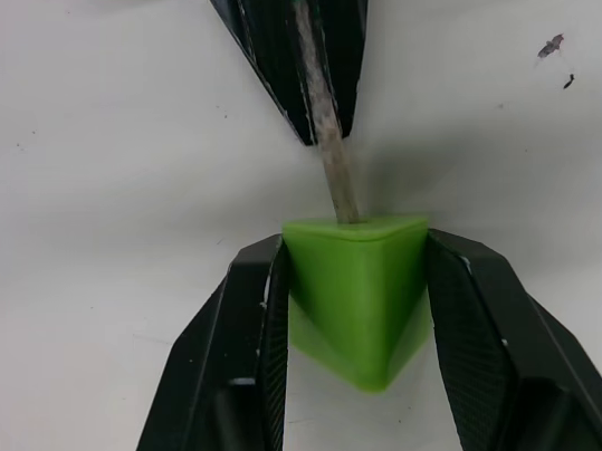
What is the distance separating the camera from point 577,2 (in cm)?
9.9

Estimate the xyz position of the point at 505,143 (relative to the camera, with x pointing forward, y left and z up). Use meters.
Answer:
(0.099, -0.047, 0.019)

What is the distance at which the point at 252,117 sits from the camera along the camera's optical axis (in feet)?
0.335

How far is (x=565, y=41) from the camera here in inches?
3.90

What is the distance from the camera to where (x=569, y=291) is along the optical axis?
3.82 inches

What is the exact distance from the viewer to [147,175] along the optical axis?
0.344ft

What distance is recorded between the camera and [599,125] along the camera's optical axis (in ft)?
0.321

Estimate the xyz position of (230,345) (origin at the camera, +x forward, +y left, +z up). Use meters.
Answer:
(0.064, 0.010, -0.017)

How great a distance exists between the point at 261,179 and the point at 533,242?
0.064m

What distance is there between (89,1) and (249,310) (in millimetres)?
89

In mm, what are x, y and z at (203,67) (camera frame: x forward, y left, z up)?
(103, 23, 37)

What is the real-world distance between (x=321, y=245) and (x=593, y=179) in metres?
0.067

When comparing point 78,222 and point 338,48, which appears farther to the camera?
point 78,222

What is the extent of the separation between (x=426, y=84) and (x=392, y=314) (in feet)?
0.177

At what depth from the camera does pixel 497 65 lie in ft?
0.327

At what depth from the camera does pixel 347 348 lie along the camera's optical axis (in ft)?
0.275

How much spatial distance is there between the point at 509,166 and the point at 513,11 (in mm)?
37

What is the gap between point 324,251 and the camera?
0.082m

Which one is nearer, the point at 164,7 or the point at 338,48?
the point at 338,48

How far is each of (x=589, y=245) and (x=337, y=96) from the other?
6.6 centimetres
